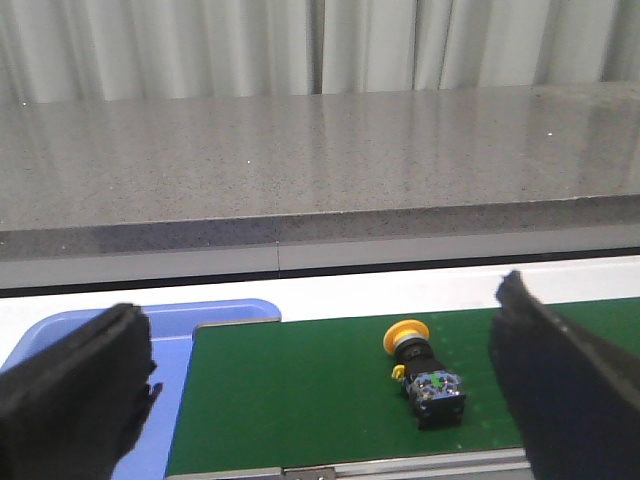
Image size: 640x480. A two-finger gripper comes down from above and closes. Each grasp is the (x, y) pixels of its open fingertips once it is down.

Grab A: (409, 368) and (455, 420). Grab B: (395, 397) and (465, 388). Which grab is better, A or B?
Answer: B

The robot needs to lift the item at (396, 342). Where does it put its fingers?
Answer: [[386, 375], [448, 365]]

